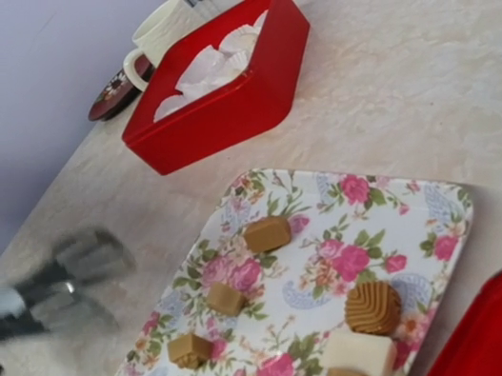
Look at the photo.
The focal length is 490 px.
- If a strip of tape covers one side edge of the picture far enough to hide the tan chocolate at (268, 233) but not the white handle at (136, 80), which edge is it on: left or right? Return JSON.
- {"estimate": "right"}
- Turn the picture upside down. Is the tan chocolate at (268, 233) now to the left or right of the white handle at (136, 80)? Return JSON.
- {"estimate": "left"}
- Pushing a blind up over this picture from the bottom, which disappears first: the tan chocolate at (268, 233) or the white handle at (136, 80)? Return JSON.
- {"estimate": "the tan chocolate"}
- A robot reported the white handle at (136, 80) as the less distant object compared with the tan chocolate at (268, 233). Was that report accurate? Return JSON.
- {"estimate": "no"}
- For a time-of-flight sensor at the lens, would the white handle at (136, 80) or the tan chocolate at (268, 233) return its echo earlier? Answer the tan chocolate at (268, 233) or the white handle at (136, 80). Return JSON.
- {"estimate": "the tan chocolate"}
